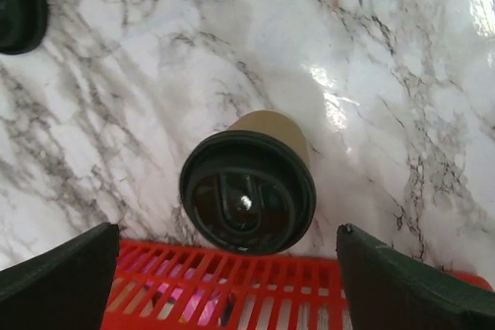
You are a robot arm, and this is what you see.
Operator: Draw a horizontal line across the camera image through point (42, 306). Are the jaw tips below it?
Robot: no
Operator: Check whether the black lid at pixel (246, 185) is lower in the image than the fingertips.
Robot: no
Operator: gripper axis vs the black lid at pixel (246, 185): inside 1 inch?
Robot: no
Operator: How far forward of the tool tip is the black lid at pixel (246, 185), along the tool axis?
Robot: approximately 2.6 inches
